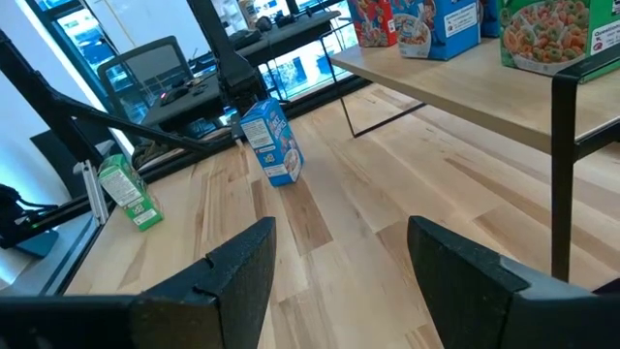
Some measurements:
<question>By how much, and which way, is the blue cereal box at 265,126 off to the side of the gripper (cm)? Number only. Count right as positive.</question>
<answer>-8.5</answer>
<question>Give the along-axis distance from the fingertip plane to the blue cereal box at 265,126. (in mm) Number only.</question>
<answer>357</answer>
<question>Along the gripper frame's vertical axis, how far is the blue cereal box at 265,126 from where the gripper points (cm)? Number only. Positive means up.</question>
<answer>-3.9</answer>
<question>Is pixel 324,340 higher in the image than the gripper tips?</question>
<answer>no</answer>
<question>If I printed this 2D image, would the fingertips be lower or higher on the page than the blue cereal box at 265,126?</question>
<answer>lower</answer>
